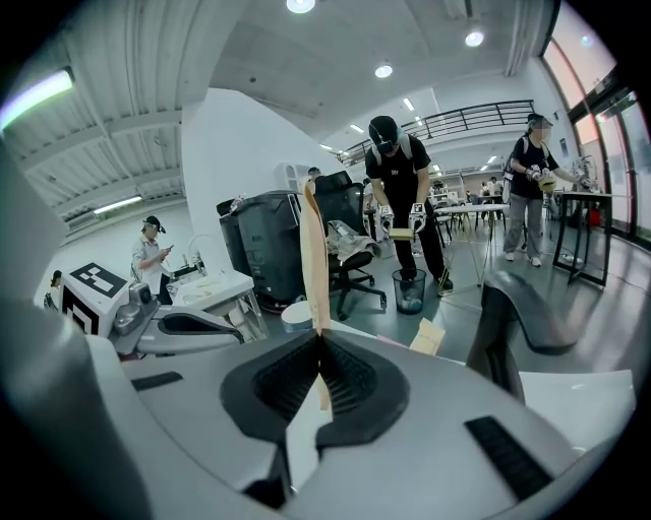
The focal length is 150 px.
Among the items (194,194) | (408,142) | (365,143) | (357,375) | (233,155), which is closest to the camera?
(357,375)

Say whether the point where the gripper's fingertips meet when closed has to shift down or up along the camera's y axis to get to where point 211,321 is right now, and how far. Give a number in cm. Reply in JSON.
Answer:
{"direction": "down", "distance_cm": 2.7}

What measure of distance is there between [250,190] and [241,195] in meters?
1.12

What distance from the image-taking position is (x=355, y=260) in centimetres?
97.3

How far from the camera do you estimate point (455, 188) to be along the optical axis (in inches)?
146.75

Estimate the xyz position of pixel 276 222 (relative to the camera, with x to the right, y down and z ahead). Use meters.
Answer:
(-0.380, -0.268, 1.173)

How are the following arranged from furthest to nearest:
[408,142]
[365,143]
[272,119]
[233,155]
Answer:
[365,143]
[272,119]
[233,155]
[408,142]

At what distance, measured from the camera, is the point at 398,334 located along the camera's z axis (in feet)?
2.69

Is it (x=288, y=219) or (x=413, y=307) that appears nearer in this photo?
(x=413, y=307)

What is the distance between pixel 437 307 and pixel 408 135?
1249 mm

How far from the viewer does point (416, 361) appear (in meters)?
0.06

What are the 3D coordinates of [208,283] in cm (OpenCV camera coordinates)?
(-86.8, 20.4, 98.3)

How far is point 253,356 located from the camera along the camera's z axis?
0.07 m

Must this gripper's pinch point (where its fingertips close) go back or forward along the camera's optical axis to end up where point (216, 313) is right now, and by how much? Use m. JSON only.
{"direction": "forward", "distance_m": 0.672}

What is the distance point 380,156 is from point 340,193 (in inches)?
19.06

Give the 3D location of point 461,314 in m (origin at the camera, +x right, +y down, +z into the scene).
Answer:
(0.904, 0.382, 0.783)

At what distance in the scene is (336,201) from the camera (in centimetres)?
137.8

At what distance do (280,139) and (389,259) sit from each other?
2986mm

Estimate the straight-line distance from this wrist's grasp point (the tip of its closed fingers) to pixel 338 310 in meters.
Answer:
1.03

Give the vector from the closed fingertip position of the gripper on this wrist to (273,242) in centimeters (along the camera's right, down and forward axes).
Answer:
(-39.7, -16.7, 107.1)

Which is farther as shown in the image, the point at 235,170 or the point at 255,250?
the point at 235,170

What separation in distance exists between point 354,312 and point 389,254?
1.45 meters

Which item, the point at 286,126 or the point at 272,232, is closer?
the point at 272,232

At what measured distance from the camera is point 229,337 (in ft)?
0.47

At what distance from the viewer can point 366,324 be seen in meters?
0.97

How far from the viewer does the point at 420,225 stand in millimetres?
881

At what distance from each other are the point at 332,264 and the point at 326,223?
52.3 cm
